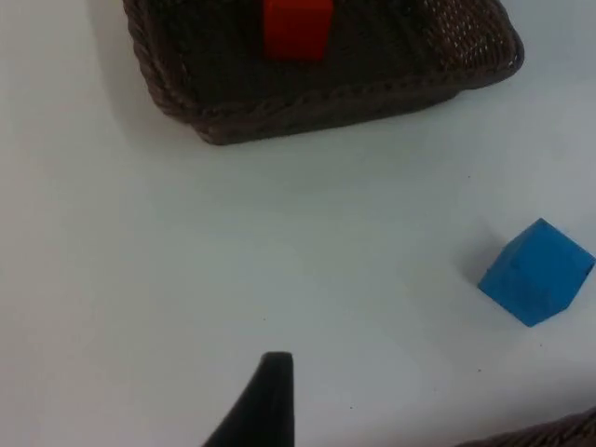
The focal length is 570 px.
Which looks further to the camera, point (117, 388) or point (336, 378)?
point (336, 378)

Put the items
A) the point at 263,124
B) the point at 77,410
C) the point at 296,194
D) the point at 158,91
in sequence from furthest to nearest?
the point at 296,194, the point at 263,124, the point at 158,91, the point at 77,410

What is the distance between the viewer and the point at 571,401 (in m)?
0.407

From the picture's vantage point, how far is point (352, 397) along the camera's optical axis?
382 millimetres

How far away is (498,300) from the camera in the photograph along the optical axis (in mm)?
426

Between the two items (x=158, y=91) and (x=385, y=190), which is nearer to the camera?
(x=158, y=91)

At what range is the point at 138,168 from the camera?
432 millimetres

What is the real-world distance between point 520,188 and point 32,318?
38.4 cm

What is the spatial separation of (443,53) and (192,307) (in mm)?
312

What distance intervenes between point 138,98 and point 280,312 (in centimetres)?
21.0

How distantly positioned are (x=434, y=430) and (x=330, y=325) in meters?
0.097

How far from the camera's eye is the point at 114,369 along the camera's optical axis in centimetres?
36.6

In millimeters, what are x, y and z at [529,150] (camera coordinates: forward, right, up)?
(502, 198, 73)

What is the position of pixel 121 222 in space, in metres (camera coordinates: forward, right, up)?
(0.411, -0.129, 0.009)

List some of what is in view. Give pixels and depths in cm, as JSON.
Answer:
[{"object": "red cube", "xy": [296, 28], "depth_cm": 44.5}, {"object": "blue cube", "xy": [537, 270], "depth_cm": 39.3}]

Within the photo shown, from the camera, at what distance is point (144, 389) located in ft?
1.192

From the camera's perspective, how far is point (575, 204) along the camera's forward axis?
483mm

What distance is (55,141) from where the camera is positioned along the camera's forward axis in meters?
0.431
